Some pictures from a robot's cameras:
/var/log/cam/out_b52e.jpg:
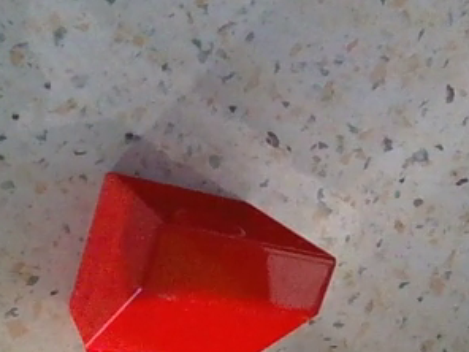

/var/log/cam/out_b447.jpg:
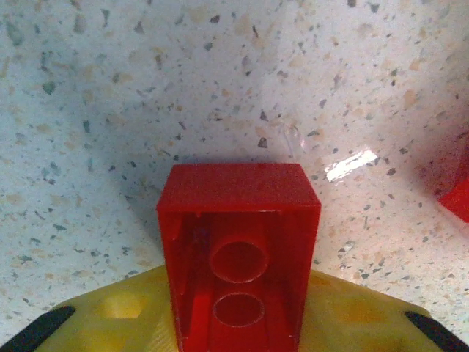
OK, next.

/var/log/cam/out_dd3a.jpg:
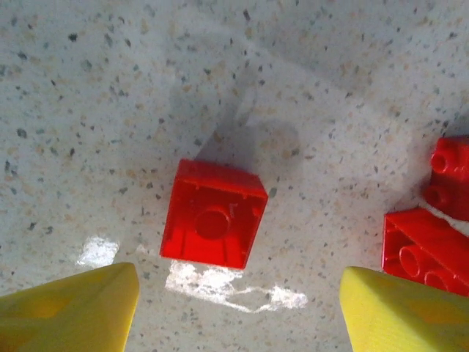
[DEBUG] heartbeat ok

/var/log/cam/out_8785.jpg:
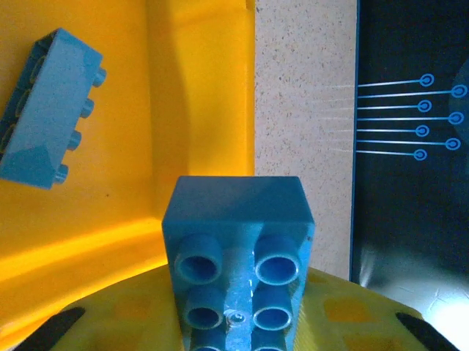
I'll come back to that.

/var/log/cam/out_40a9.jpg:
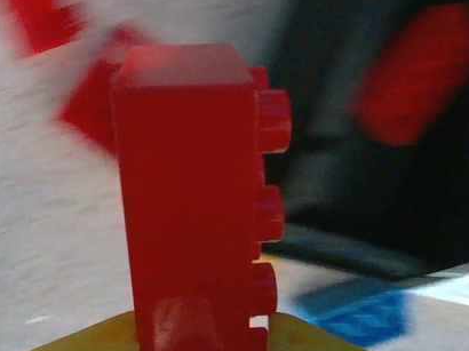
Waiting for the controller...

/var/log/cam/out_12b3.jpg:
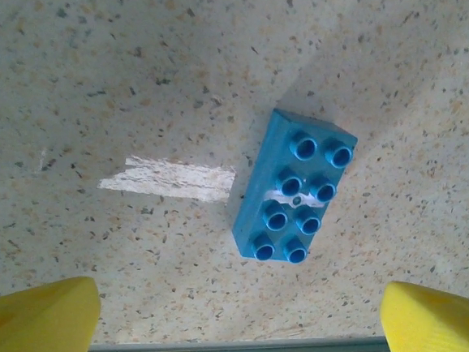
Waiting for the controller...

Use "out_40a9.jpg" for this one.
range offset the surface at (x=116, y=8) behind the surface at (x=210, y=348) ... 4.2 in
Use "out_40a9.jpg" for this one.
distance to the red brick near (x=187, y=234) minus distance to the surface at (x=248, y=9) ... -5.4 in
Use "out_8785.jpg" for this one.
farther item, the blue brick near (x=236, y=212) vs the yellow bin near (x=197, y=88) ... The yellow bin
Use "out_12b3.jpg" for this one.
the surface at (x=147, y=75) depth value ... 4.6 in
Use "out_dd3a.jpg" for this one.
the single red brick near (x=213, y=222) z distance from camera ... 3.9 in
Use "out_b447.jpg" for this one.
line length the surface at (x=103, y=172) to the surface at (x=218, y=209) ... 1.4 in
